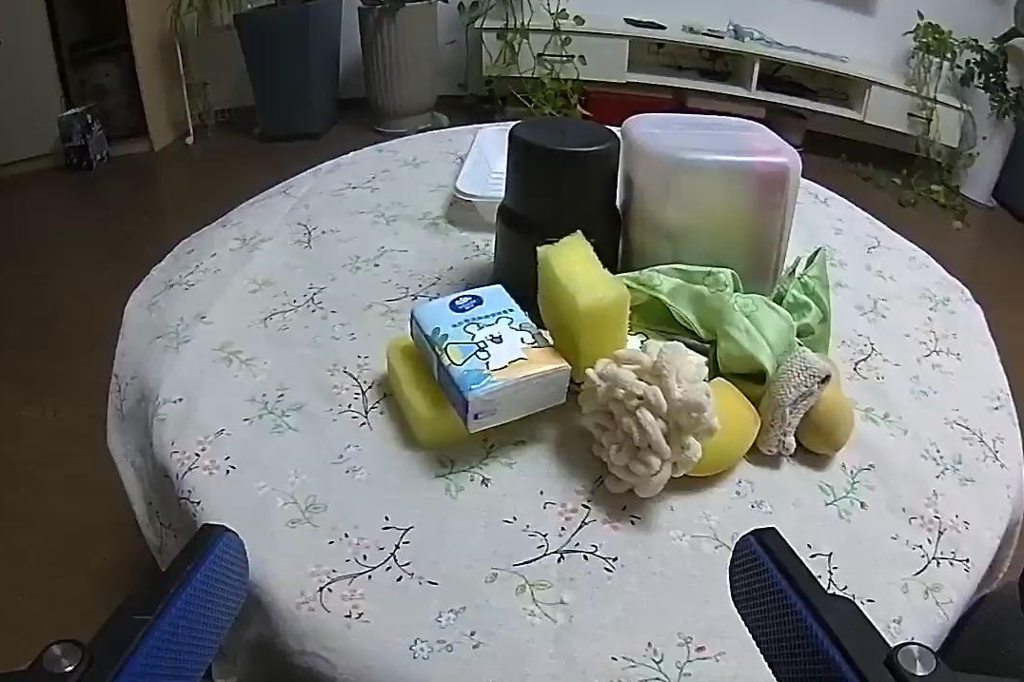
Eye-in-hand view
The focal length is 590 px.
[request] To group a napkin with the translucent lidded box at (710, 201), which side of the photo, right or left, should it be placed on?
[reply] right
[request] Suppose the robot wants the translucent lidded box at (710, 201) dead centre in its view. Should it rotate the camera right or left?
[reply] right
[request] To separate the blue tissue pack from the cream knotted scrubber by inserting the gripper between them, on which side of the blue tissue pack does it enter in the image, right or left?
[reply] right
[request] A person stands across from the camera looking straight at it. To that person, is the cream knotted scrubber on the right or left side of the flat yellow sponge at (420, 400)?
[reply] left
